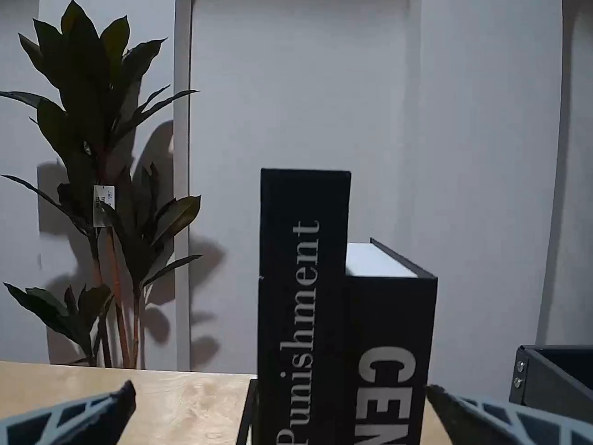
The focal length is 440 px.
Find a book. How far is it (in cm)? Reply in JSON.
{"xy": [303, 204], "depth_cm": 19.4}
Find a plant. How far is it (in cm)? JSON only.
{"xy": [97, 75], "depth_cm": 114.8}
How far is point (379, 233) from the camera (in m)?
1.67
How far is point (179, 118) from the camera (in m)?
1.48
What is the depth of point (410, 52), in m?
1.50
